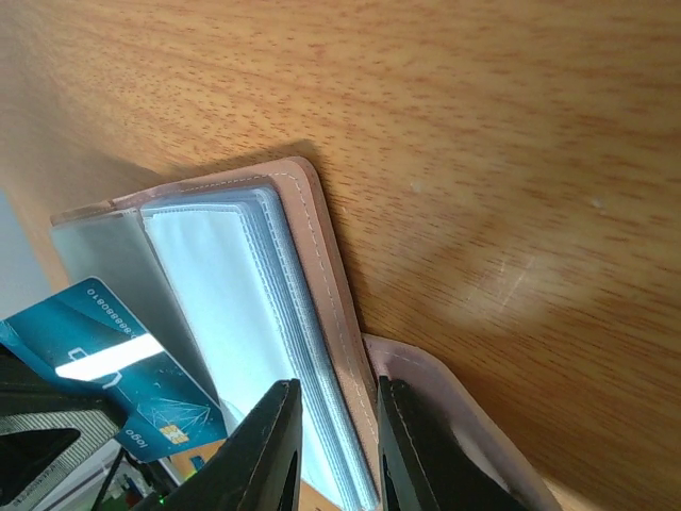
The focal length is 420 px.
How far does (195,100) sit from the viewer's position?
10.3 centimetres

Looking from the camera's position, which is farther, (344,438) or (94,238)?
(94,238)

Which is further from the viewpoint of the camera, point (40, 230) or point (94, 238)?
point (40, 230)

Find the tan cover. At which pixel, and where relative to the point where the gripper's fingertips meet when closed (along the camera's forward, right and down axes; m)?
(325,266), offset (-0.008, -0.003, -0.031)

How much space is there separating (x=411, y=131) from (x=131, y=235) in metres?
0.116

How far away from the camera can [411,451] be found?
0.064 m

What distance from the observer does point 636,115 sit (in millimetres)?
44

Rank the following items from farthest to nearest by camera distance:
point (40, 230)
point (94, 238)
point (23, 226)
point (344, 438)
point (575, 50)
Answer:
point (23, 226), point (40, 230), point (94, 238), point (344, 438), point (575, 50)

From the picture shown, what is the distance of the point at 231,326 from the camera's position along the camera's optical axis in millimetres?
119

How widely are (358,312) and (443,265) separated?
0.094 feet

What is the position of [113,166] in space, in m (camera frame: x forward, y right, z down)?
(0.166, -0.089, -0.034)

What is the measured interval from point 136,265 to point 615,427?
5.83 inches

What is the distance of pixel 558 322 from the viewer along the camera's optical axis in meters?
0.061

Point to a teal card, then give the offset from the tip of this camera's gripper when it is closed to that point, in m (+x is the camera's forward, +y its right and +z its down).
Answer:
(106, 362), offset (0.058, -0.086, 0.007)

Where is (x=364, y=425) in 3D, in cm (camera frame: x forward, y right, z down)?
(10.2, 0.7, 4.2)

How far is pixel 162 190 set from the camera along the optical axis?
5.20 inches

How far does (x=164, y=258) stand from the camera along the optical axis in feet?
0.431

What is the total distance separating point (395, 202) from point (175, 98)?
7.2cm

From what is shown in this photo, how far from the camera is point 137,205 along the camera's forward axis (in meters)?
0.136
